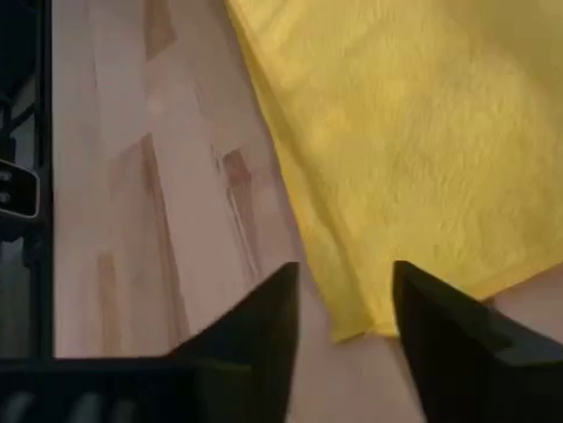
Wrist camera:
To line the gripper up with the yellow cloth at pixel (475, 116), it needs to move 60 mm to the right.
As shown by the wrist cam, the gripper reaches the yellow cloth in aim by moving up.
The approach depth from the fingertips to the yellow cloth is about 72 mm.
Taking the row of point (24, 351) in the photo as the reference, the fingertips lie above it.
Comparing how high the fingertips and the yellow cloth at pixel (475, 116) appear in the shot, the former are lower.
